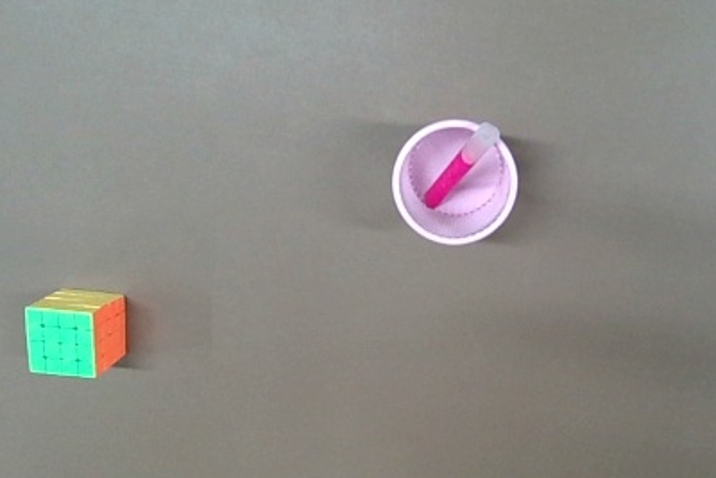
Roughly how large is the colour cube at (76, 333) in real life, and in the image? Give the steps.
True size ≈ 7.6 cm
Edge pixels: (76, 290), (76, 375)
Apparent size = 375 - 290 = 85 px
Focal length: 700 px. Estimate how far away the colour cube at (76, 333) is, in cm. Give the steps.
Distance from the camera = focal length · true size / apparent size = 700 · 7.6 / 85 = 62.6 cm
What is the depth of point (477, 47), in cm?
56.8
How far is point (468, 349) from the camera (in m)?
0.64
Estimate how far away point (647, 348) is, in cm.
62.6
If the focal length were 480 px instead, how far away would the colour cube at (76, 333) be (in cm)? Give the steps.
Distance from the camera = focal length · true size / apparent size = 480 · 7.6 / 85 = 42.9 cm
